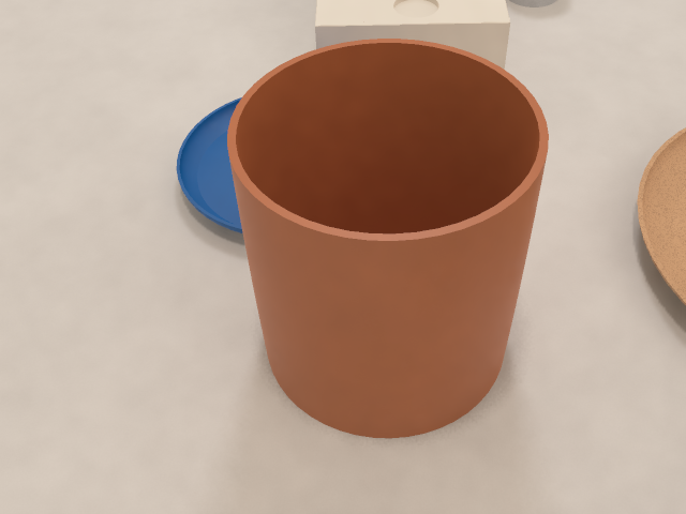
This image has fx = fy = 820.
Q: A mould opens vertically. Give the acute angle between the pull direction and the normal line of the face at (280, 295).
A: 89°
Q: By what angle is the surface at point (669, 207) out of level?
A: 24°
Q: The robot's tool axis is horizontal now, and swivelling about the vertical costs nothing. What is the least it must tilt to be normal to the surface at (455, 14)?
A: 90°
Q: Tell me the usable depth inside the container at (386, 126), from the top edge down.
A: 13.8 cm
